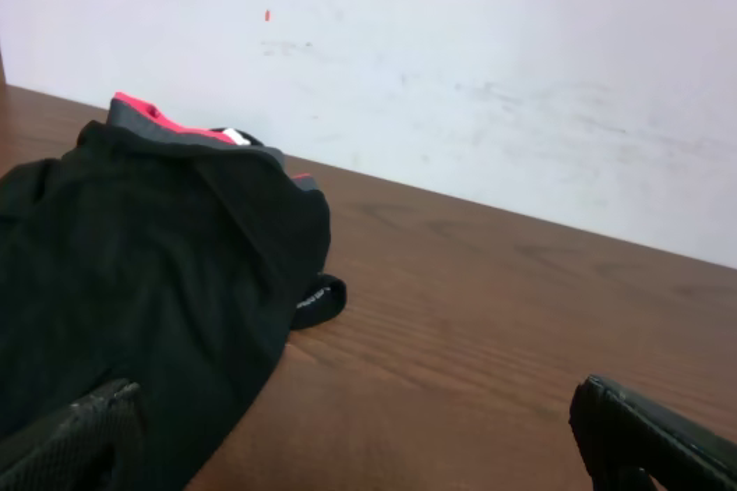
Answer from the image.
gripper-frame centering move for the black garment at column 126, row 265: 15.7cm to the left; 7.6cm down
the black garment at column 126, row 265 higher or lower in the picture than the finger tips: higher
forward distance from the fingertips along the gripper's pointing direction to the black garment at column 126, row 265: 19.4cm
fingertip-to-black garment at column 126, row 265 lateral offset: 15.7cm to the left
